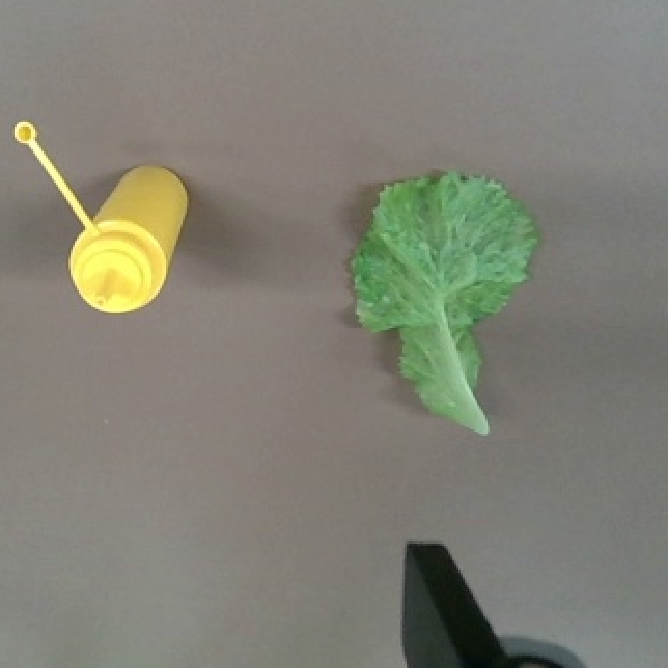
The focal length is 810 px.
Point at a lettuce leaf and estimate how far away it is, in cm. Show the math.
Position in the image: (447, 245)
Edges: (411, 380), (464, 177)
Size in the image = √((464 - 411)² + (380 - 177)²) = 210 px
Real size ≈ 13.7 cm
Depth = focal length × real size / size in the image = 810 × 13.7 / 210 = 52.8 cm
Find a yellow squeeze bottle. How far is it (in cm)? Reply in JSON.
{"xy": [125, 245], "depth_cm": 38.3}
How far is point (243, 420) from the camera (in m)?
0.574
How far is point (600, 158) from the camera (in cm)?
50.9
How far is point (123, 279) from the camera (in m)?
0.381
